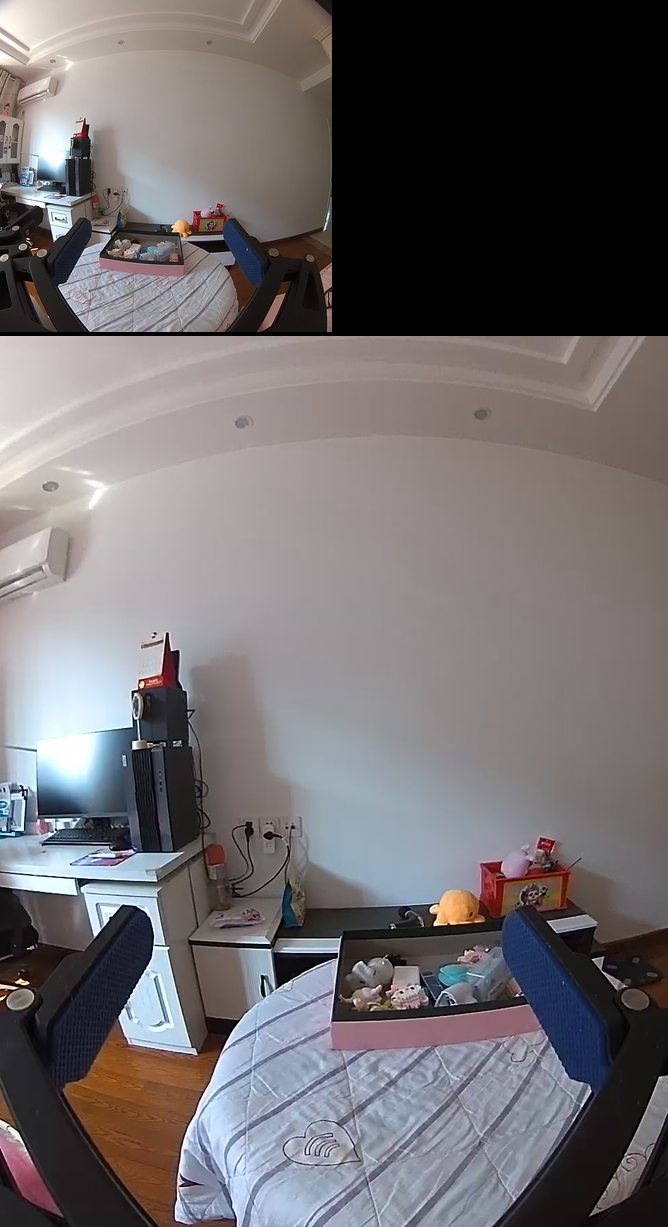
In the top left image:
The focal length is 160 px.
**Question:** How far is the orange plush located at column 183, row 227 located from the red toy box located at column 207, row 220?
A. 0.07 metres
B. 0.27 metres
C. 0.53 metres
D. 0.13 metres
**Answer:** B.

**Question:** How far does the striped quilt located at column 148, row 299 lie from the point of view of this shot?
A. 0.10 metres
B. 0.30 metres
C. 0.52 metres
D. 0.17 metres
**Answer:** B.

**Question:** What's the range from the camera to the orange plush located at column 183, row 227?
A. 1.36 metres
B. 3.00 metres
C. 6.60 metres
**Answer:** A.

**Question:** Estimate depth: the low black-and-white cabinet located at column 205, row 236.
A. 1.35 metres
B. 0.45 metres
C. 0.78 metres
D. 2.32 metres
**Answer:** A.

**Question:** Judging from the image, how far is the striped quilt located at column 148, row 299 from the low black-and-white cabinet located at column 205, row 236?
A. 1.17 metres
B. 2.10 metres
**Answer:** A.

